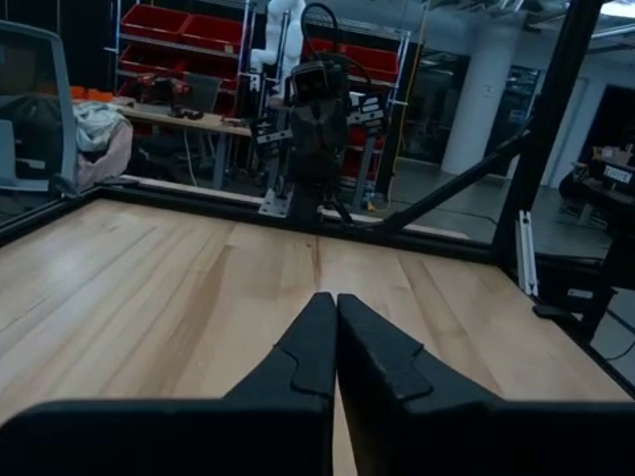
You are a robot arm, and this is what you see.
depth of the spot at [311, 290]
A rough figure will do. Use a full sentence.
In camera coordinates, the spot at [311, 290] has a depth of 2 ft.
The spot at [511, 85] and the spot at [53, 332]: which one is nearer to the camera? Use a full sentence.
Of the spot at [511, 85] and the spot at [53, 332], the camera is closer to the spot at [53, 332].
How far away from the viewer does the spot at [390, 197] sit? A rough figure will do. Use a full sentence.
From where the picture was taken, the spot at [390, 197] is about 12 ft away.
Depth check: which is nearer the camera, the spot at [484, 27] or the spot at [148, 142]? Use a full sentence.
Of the spot at [484, 27] and the spot at [148, 142], nearest the camera position is the spot at [148, 142].
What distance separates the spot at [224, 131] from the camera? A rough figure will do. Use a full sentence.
The camera sees the spot at [224, 131] at a depth of 9 ft.
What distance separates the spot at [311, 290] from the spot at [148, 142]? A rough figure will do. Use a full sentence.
The spot at [148, 142] lies at a distance from the spot at [311, 290] of about 9 ft.
